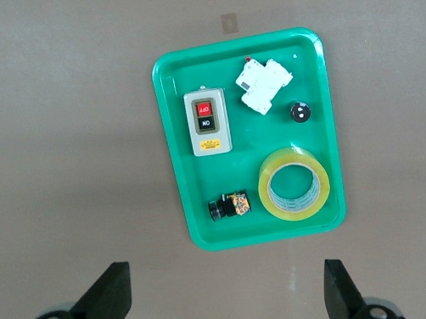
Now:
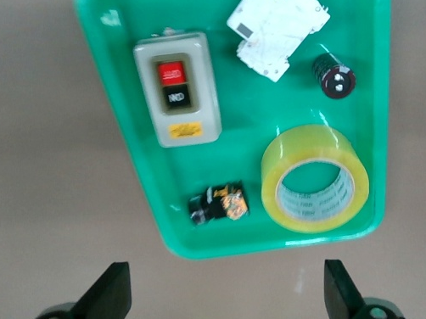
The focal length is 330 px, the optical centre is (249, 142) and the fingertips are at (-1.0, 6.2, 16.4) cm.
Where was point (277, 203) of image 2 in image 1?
[269, 197]
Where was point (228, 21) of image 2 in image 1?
[236, 81]
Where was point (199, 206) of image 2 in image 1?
[216, 206]
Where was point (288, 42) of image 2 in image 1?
[270, 91]
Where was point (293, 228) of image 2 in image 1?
[281, 216]
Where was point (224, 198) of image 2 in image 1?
[233, 199]
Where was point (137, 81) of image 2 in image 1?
[182, 117]
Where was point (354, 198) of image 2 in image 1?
[320, 192]
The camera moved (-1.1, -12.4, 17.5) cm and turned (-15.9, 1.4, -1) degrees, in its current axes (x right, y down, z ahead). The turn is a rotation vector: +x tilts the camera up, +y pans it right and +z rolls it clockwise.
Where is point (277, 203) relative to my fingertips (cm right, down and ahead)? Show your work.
Same point in image 1: (269, 197)
Lens distortion: small
With the camera's turn undone = (269, 197) rotated by (15.9, -1.4, 1) degrees = (261, 105)
Disparity in y = 105 - 203 = -98 px
Pixels from centre = 105 - 142 = -37 px
Depth = (focal length · move down - pixels from centre · move ahead) / disparity = (330 · (-12.4) - (-37) · 17.5) / (-98) = (-4092 - (-647.5)) / (-98) = -3444.5 / (-98) = 35.1 cm
Right of the camera = (x - centre x) · depth / focal length = (277 - 249) · 35.1 / 330 = 3.0 cm
Down from the camera = (y - centre y) · depth / focal length = (203 - 142) · 35.1 / 330 = 6.5 cm
Offset = (right, down, depth) - fingertips = (3.0, 6.5, 35.1) - (-1.0, 6.2, 16.4) = (4.0, 0.3, 18.7) cm
Would the fingertips close on that exact spot? no
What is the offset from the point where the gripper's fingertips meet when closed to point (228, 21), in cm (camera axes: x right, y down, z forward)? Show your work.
Same point in image 1: (236, 81)
Lens distortion: small
With the camera's turn undone = (236, 81) rotated by (15.9, -1.4, 1) degrees = (228, -22)
Disparity in y = -22 - 21 = -43 px
Pixels from centre = -22 - 142 = -164 px
Depth = (focal length · move down - pixels from centre · move ahead) / disparity = (330 · (-12.4) - (-164) · 17.5) / (-43) = (-4092 - (-2870)) / (-43) = -1222 / (-43) = 28.4 cm
Right of the camera = (x - centre x) · depth / focal length = (228 - 249) · 28.4 / 330 = -1.8 cm
Down from the camera = (y - centre y) · depth / focal length = (21 - 142) · 28.4 / 330 = -10.4 cm
Offset = (right, down, depth) - fingertips = (-1.8, -10.4, 28.4) - (-1.0, 6.2, 16.4) = (-0.8, -16.6, 12.0) cm
Would the fingertips close on that exact spot? no
